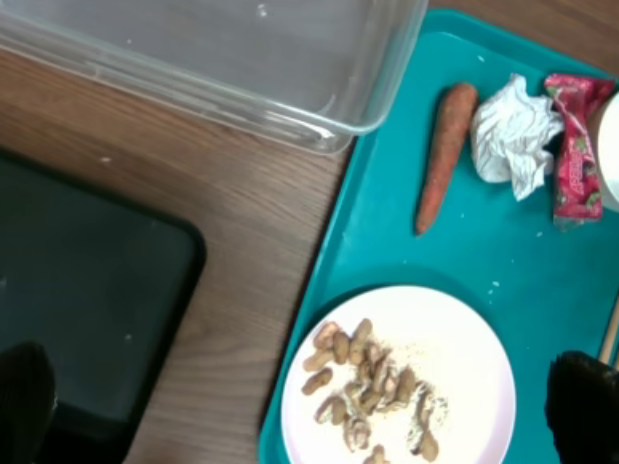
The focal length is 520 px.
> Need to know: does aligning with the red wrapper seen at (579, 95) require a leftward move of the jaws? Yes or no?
No.
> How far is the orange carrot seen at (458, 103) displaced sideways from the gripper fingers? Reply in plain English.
Estimate: 12.3 cm to the right.
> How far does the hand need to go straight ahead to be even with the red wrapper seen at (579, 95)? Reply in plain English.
33.9 cm in the pointing direction.
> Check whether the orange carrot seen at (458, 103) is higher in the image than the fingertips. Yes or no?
Yes.
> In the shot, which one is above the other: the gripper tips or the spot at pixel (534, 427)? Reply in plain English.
In the shot, the gripper tips are above the spot at pixel (534, 427).
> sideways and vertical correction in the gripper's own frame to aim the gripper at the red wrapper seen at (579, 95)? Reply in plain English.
The gripper should go 22.5 cm to the right and 4.5 cm down.
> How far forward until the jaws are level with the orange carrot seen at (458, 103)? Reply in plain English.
About 32.7 cm along the axis.
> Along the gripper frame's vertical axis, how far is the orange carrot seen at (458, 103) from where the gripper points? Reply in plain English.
Move 4.9 cm down.
